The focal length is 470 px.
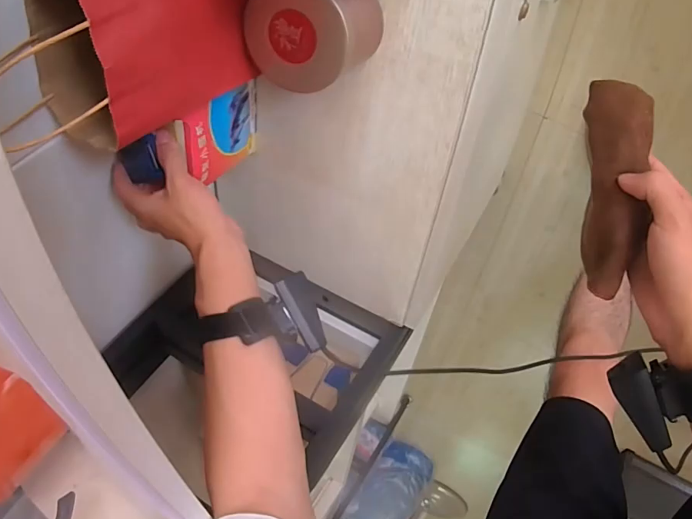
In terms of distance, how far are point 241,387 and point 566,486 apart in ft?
1.166

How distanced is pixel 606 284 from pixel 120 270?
50.1 cm

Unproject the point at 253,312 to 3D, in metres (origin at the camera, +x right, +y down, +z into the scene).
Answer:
(-0.074, 0.042, 0.372)

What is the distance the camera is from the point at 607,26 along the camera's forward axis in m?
0.617

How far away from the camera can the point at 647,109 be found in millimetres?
261

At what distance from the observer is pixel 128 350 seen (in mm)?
550

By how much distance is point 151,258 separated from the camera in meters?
0.534

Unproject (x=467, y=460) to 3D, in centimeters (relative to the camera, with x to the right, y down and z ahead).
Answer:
(47.8, 79.3, 170.2)

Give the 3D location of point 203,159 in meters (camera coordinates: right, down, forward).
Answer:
(-0.142, -0.100, 0.448)

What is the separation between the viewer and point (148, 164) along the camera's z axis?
415 millimetres

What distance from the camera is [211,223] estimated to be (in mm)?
391

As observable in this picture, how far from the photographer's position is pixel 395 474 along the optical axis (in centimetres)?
160.7

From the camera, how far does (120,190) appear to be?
0.427 meters

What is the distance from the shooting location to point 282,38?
1.146 ft
